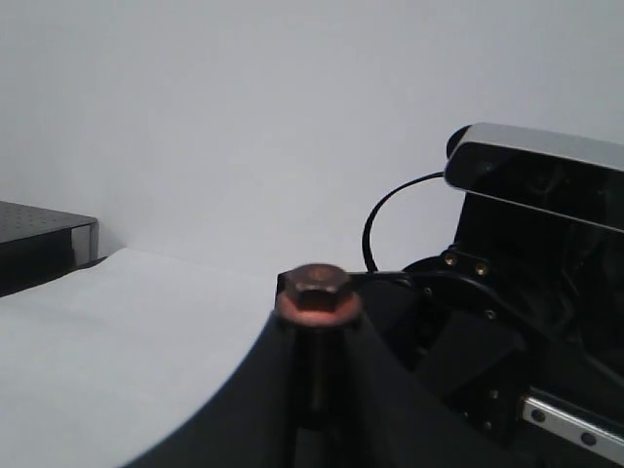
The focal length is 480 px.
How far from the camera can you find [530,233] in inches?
8.34

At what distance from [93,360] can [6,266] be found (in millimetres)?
295

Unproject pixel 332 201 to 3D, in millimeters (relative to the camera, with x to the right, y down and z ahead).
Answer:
(32, -19, 755)

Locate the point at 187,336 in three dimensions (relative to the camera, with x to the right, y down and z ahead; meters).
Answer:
(-0.144, 0.143, 0.559)

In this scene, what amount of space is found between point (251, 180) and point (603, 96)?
51.5 cm

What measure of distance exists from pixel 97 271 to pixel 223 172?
246 mm

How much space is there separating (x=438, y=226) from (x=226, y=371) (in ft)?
1.27

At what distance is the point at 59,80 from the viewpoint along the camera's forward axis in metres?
0.83

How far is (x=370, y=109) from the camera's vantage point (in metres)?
0.72

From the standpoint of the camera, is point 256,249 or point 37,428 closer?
point 37,428

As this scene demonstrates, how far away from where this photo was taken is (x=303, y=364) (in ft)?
0.33

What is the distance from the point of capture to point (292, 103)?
745 millimetres

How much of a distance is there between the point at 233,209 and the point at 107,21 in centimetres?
36.6

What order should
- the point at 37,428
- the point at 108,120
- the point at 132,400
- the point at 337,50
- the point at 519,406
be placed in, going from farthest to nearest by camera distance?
the point at 108,120 > the point at 337,50 > the point at 132,400 > the point at 37,428 > the point at 519,406

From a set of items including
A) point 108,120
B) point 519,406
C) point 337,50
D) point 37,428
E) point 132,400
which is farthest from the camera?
point 108,120

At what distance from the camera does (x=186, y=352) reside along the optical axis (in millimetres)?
523

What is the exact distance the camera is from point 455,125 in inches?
27.40

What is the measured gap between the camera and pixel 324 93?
73.2 cm

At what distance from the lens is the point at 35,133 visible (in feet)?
2.82

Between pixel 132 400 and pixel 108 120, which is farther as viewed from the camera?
pixel 108 120

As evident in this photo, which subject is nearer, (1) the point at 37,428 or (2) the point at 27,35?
(1) the point at 37,428

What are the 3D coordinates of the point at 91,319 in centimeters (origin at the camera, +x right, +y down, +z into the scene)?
(-26.4, 12.7, 57.9)

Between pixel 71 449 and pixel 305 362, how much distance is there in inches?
13.62
